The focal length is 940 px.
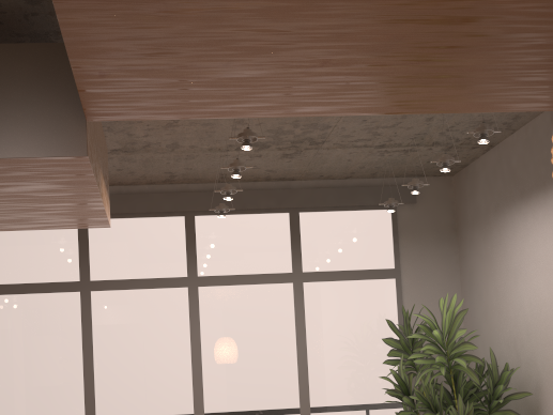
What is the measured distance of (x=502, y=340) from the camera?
8.25 m

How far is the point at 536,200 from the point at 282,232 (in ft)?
8.69

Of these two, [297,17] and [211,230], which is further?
[211,230]

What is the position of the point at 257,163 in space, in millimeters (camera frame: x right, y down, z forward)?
(-172, -389, 8505)

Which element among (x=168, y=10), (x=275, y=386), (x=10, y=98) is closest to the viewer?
(x=168, y=10)

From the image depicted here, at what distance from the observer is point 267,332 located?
9.03m

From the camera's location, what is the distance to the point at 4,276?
8825 millimetres

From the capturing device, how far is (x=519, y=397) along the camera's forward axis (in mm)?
7426

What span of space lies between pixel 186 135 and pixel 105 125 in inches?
27.1

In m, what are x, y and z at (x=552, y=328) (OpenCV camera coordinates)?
(2.11, 0.93, 7.20)

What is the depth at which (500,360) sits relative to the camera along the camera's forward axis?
8.30m

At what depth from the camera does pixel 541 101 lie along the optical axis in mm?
4817

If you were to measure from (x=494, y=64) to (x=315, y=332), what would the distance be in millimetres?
5235

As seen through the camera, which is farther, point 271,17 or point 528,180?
point 528,180

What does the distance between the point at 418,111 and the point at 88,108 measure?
1.65 meters

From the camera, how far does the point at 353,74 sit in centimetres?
423

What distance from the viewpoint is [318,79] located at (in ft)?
14.0

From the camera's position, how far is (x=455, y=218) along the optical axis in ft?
31.1

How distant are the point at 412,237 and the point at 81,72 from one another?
231 inches

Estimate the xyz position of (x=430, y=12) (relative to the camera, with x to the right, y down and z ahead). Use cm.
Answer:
(56, -71, 357)

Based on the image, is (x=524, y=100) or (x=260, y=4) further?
(x=524, y=100)

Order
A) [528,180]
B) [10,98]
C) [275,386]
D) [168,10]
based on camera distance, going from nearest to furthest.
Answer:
[168,10] < [10,98] < [528,180] < [275,386]

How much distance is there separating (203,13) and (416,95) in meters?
1.49
